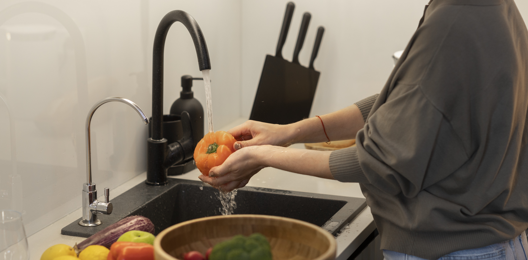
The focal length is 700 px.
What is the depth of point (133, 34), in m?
1.533
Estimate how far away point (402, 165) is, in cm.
102.3
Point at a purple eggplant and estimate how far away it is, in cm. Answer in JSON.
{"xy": [116, 231], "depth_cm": 115.0}
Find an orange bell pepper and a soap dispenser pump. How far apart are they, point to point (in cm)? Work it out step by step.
Orange bell pepper: at (213, 150), depth ≈ 132.2 cm
Soap dispenser pump: at (190, 107), depth ≈ 162.5 cm
Offset across the image ≈ 11.8 cm
Depth offset = 162.5 − 132.2 = 30.3 cm
Straight-line distance = √(offset across the image² + depth offset²) = √(11.8² + 30.3²) = 32.5 cm
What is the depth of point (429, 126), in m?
1.008
